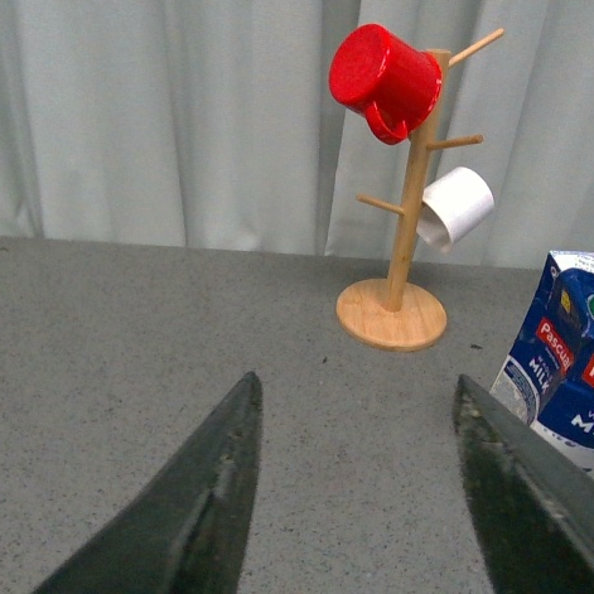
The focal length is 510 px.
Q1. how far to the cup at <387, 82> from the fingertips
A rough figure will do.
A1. 35 cm

